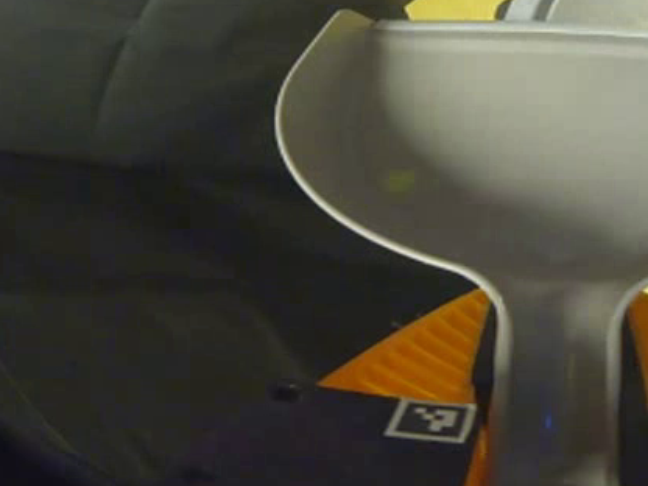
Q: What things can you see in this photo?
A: A grey dustpan-like scoop, orange ridged gripper fingers, a black and white square marker, dark fabric-like material and something yellow at the top.
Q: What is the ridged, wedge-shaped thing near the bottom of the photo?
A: An orange gripper finger
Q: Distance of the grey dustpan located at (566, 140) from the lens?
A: ~0.142 m
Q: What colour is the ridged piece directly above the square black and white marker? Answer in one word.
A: Orange
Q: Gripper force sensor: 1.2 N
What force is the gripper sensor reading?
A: The gripper force sensor reads 1.2 N.
